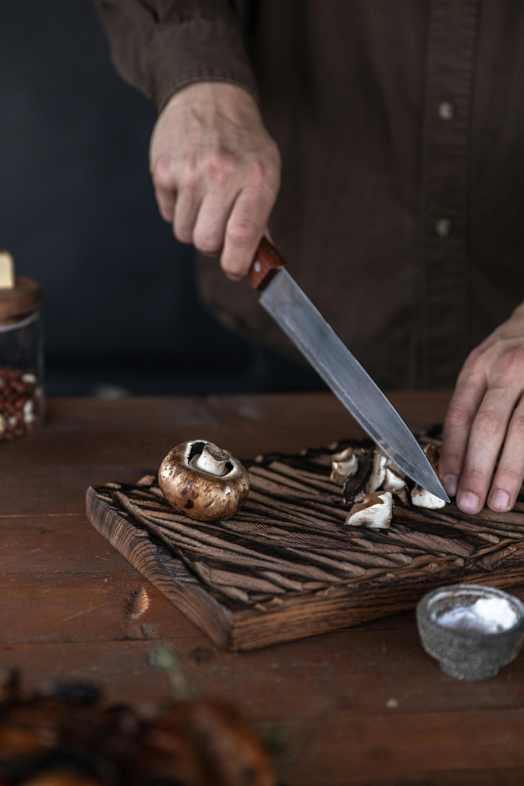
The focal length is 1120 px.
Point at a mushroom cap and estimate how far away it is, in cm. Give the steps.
Position in the image: (202, 483)
Opposite edges: (161, 464), (243, 503)
Size in the image = √((243 − 161)² + (503 − 464)²) = 91 px
True size ≈ 5.0 cm
Distance from the camera = focal length × true size ÷ size in the image = 1120 × 5.0 ÷ 91 = 61.5 cm
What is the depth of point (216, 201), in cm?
74.0
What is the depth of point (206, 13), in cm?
83.3
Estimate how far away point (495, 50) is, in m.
0.889
